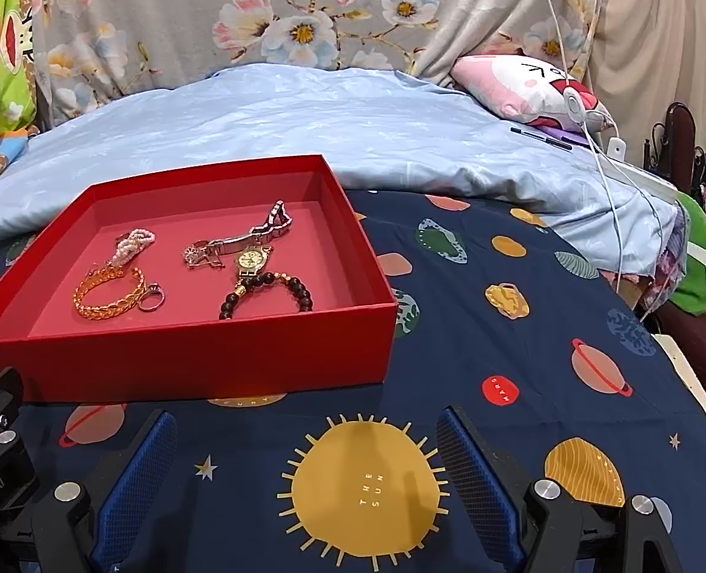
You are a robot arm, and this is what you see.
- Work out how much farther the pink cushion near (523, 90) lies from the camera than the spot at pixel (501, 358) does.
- About 55.4 centimetres.
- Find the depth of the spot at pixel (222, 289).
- About 24.3 centimetres.
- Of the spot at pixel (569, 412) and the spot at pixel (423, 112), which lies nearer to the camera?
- The spot at pixel (569, 412).
